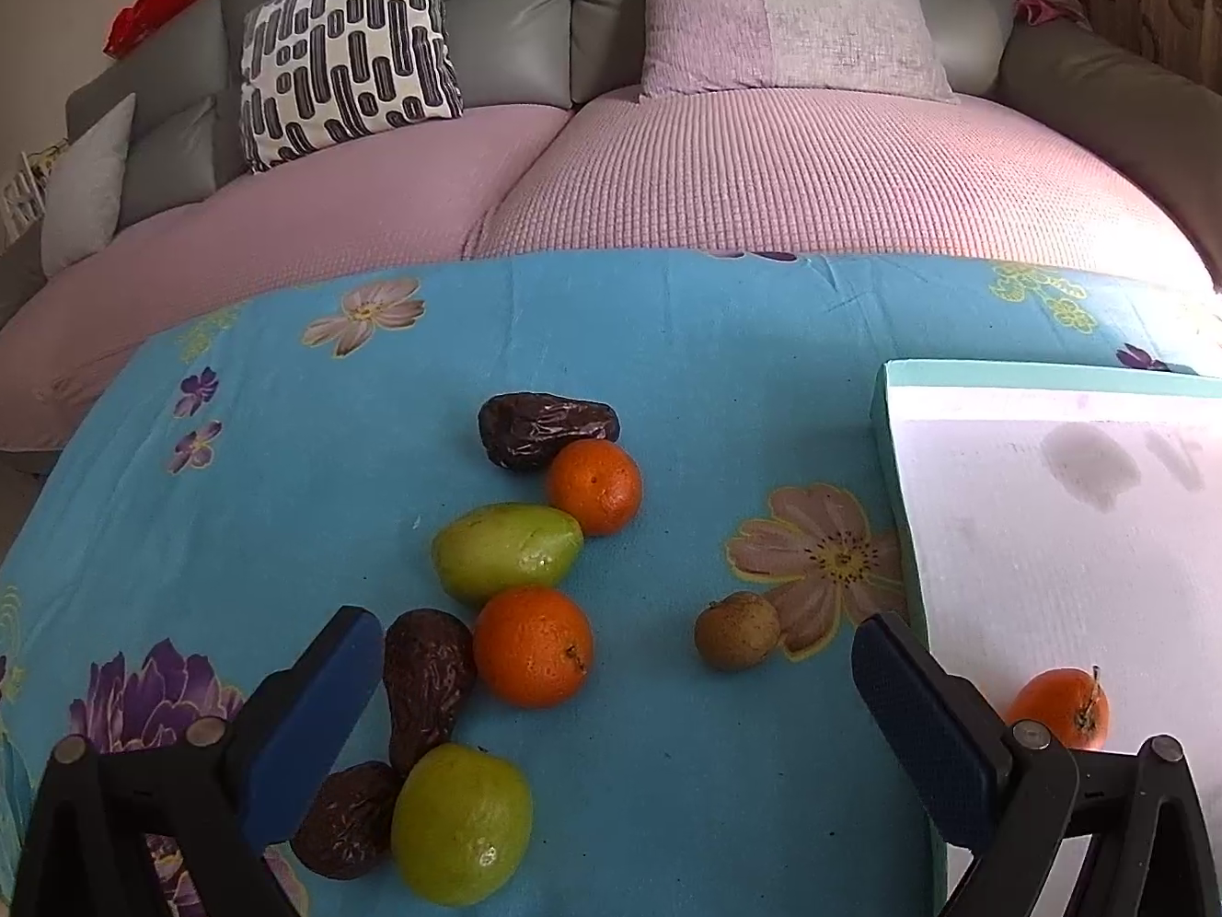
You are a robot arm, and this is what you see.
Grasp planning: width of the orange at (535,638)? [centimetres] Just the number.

3.7

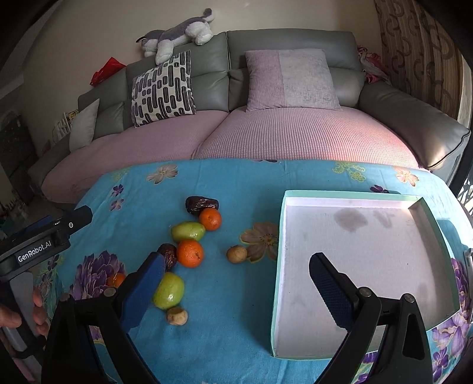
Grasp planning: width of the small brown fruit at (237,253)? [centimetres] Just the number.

2.7

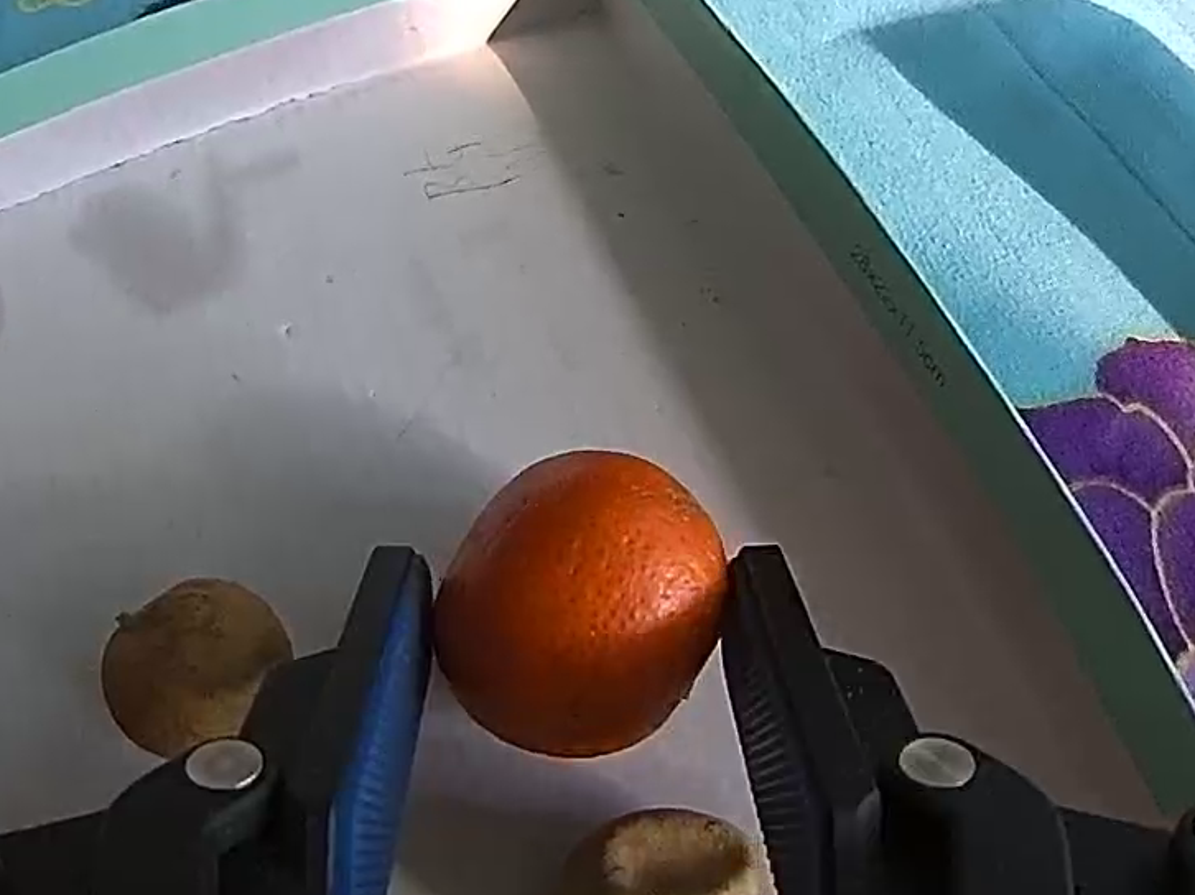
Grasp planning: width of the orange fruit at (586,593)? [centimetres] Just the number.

3.0

